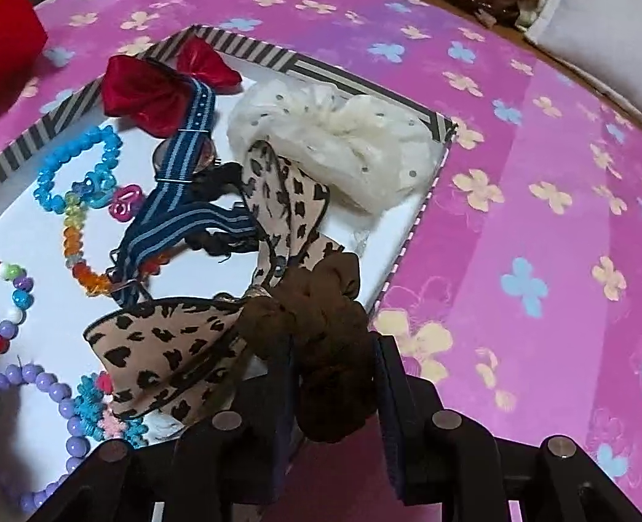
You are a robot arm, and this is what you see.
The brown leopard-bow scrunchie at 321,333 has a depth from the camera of 11.6 centimetres.
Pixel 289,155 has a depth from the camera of 18.4 centimetres.
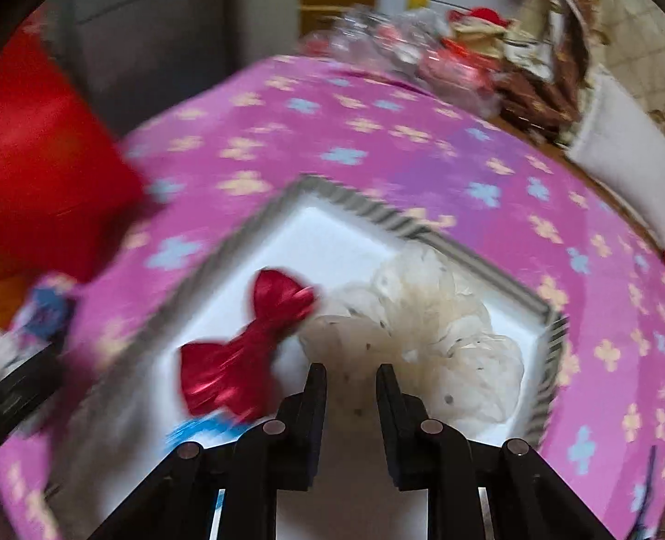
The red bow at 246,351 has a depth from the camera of 14.2 centimetres.
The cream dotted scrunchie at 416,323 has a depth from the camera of 15.4 centimetres.
